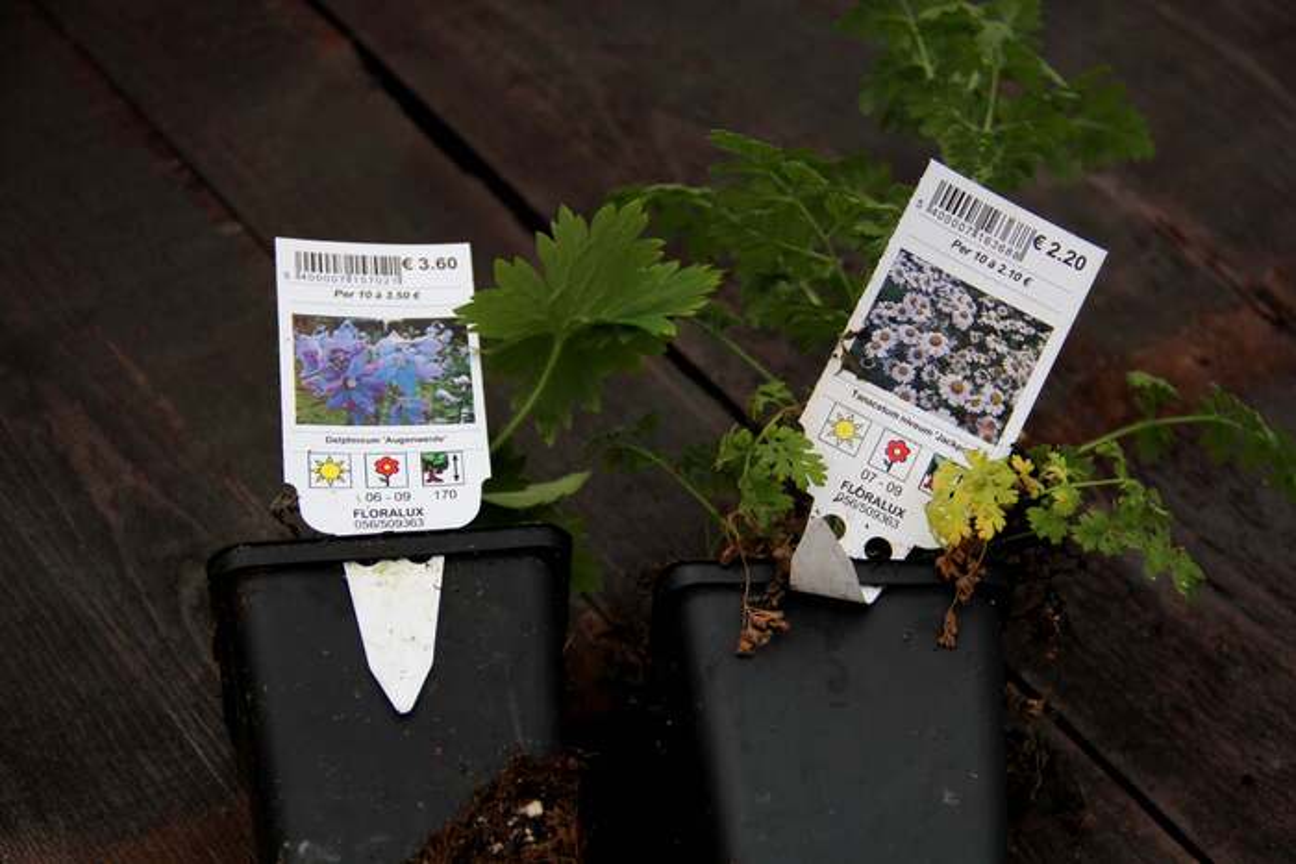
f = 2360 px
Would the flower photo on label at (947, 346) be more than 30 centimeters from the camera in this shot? Yes.
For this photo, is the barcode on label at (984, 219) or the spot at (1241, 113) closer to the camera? The barcode on label at (984, 219).
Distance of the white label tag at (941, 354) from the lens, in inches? 23.7 inches.
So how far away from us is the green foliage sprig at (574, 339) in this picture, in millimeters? 599 millimeters.
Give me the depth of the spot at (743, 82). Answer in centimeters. 77.6 centimeters.
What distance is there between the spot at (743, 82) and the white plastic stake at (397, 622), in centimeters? 27.2 centimeters.
